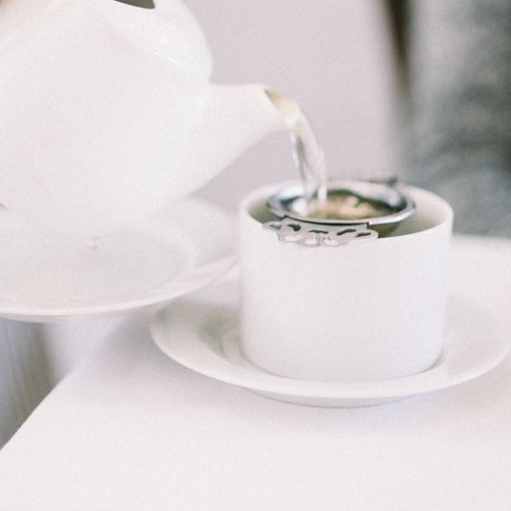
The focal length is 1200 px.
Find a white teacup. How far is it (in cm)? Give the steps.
Location: (344, 297)
Edge pixels: (240, 306), (445, 288)
Apparent span = √((445 − 240)² + (306 − 288)²) = 206 px
Physical span ≈ 8.3 cm
Depth = focal length × physical span ÷ apparent span = 1200 × 8.3 ÷ 206 = 48.3 cm
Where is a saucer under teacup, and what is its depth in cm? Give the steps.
Location: (228, 362)
Edge pixels: (157, 344), (499, 362)
Apparent span = √((499 − 157)² + (362 − 344)²) = 342 px
Physical span ≈ 14.7 cm
Depth = focal length × physical span ÷ apparent span = 1200 × 14.7 ÷ 342 = 51.6 cm
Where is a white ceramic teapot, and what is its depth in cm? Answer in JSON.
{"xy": [84, 91], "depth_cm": 47.7}
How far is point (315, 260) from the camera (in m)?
0.472
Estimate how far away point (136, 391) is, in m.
0.501
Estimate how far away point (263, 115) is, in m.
0.513
